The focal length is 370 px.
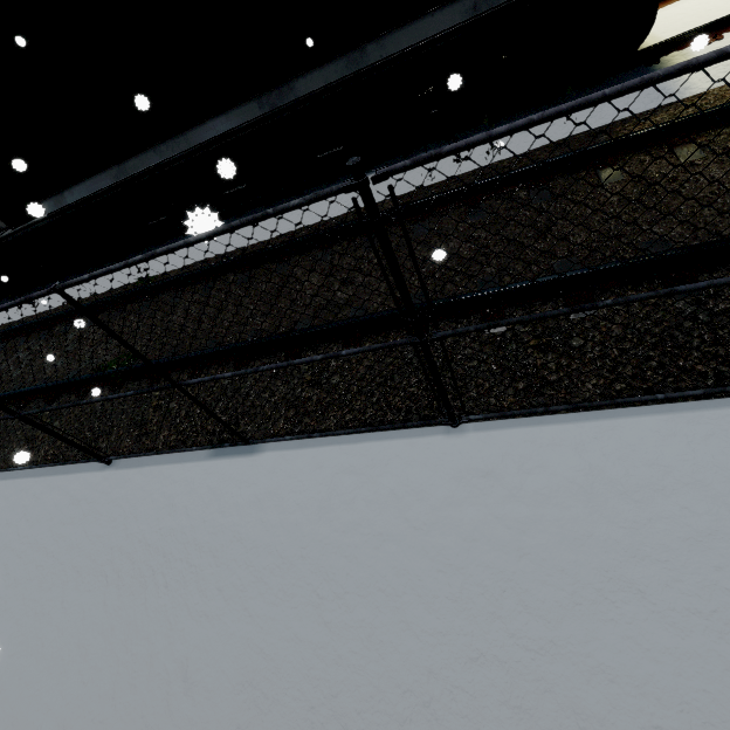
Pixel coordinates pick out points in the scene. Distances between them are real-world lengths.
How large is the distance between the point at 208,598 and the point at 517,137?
6873mm

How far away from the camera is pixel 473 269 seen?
13.3 ft

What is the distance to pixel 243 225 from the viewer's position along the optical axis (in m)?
1.85

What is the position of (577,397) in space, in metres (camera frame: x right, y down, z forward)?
(1.54, 0.24, 2.71)

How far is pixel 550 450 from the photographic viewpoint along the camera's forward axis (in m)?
2.69

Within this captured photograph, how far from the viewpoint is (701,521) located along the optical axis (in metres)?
2.12

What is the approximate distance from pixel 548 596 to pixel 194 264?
7449mm

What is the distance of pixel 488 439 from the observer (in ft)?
9.59

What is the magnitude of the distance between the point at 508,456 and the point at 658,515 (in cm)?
91

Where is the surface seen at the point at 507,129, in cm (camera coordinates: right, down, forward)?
(54, -89, 142)

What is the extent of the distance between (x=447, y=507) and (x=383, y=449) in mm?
742

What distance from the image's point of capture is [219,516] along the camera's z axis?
3420 millimetres

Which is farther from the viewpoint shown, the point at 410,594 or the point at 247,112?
the point at 247,112

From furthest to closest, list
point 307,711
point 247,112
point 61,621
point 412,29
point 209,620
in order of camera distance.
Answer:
point 247,112 > point 412,29 > point 61,621 > point 209,620 > point 307,711

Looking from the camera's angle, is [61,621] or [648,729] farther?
[61,621]

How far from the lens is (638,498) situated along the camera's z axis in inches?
90.8

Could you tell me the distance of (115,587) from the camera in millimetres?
3775

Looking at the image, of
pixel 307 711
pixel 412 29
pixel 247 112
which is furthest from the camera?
pixel 247 112

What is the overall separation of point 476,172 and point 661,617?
5442 mm

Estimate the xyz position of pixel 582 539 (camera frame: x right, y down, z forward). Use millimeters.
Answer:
(1335, 1076, 2284)

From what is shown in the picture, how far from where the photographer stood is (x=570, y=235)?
3.84 metres

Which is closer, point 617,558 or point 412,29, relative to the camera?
point 617,558

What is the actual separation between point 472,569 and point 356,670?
1.03m
